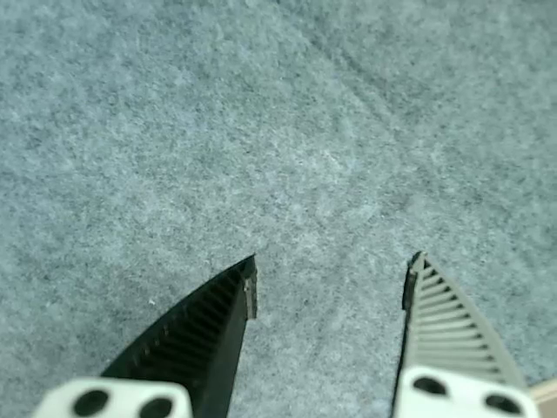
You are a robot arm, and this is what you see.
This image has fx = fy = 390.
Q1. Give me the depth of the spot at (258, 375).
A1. ~16.9 centimetres.

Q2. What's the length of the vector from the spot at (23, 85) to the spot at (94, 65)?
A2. ~2.7 centimetres.

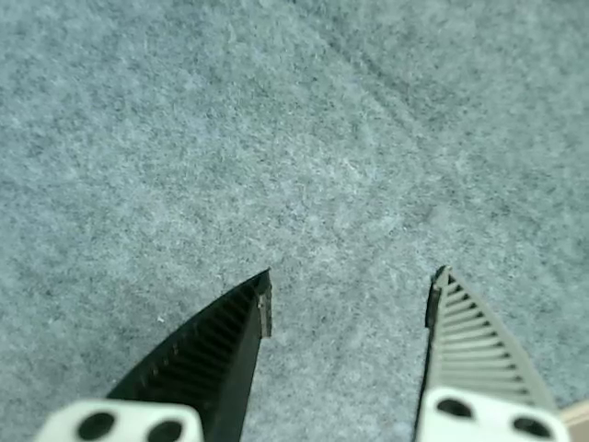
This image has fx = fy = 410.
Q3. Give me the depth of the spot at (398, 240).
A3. ~15.3 centimetres.

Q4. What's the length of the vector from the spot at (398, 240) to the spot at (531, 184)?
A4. ~5.0 centimetres.

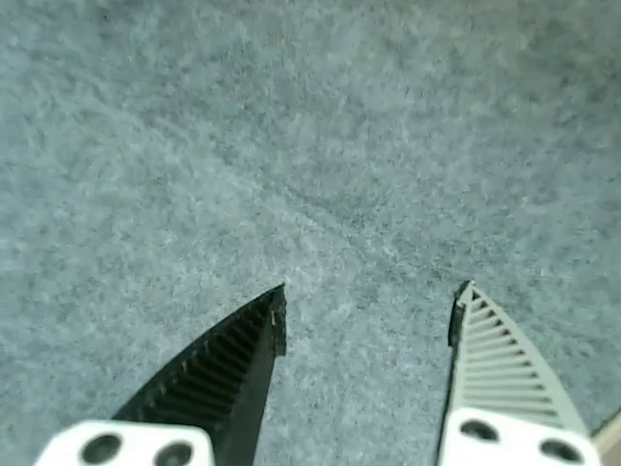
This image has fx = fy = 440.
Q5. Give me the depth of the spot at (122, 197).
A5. ~19.3 centimetres.

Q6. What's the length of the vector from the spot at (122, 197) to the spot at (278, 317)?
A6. ~10.8 centimetres.

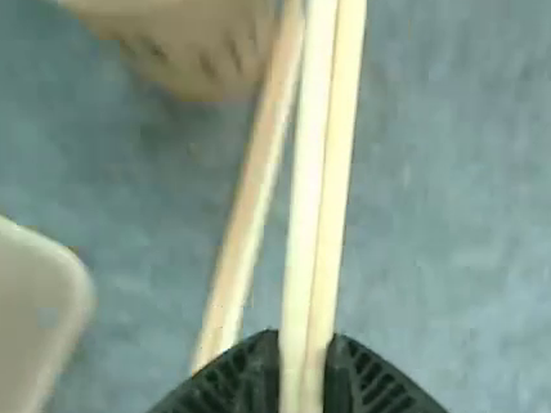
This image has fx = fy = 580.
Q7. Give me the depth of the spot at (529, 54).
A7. ~23.0 centimetres.

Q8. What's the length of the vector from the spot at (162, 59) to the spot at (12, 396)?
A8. ~13.2 centimetres.

